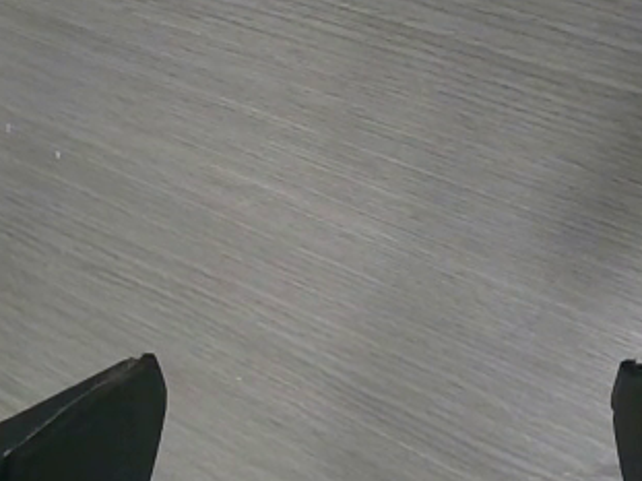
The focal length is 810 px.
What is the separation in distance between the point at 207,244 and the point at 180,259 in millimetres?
17

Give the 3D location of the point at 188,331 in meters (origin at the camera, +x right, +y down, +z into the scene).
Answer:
(-0.062, 0.044, 0.394)

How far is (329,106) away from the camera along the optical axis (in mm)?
344

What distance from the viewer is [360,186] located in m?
0.341

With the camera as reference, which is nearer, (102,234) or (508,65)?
(508,65)

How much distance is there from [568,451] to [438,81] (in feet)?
0.512

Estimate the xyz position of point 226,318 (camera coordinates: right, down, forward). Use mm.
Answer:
(-44, 37, 383)

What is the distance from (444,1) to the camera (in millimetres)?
314

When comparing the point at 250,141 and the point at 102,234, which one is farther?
the point at 102,234

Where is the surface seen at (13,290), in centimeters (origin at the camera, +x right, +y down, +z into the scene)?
(-16.3, 2.7, 44.7)

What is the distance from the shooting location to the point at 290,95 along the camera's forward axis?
1.153ft

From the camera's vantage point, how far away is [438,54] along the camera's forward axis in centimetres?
31.8

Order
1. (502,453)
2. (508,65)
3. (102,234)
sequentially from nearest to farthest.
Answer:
(508,65) → (502,453) → (102,234)

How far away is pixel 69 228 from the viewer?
16.61 inches

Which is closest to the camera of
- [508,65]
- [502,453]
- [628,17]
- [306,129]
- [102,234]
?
[628,17]

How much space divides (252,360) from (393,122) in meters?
0.130

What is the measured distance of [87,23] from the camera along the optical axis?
1.306ft

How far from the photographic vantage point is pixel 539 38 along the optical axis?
0.298 m

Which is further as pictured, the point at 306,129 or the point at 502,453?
the point at 306,129

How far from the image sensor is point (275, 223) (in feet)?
1.192

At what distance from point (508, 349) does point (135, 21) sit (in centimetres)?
22.5

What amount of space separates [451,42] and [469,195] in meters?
0.060

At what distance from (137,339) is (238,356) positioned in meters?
0.059
